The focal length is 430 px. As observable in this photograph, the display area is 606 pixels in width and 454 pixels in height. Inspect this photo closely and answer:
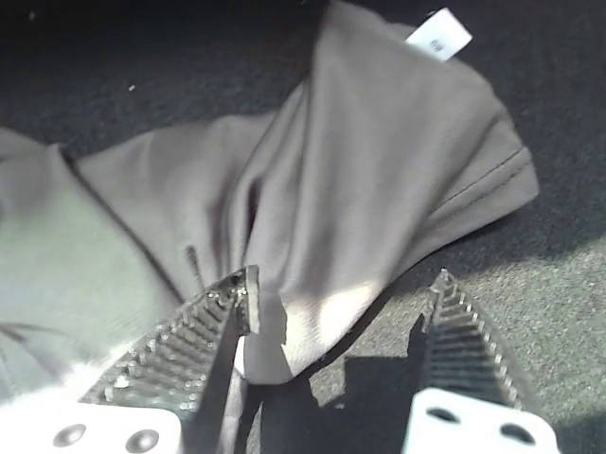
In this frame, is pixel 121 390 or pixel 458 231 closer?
pixel 121 390

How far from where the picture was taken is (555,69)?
0.180 m

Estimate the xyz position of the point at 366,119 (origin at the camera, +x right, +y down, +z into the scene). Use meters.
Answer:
(0.025, -0.034, 0.143)

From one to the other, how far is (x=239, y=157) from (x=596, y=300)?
0.514 ft

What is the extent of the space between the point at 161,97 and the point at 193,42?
27 millimetres

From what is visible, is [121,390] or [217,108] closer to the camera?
[121,390]

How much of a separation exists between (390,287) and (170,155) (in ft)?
0.340

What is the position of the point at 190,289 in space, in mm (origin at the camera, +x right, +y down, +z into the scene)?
(-37, 25, 158)

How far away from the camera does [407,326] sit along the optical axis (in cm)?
17.5

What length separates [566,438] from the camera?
174 mm

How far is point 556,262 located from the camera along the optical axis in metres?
0.177

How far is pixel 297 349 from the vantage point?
0.148 m

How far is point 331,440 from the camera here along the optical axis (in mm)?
172

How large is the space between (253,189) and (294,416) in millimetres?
92

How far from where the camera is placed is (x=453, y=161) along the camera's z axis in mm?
150

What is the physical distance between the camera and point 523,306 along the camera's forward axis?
6.92 inches

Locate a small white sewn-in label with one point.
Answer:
[437, 39]
